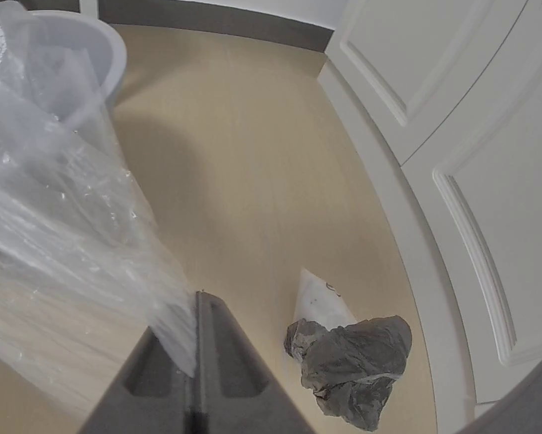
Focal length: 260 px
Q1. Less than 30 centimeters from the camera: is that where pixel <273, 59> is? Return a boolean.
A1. false

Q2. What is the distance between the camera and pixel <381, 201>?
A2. around 52.9 centimeters

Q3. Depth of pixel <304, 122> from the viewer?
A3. around 57.7 centimeters

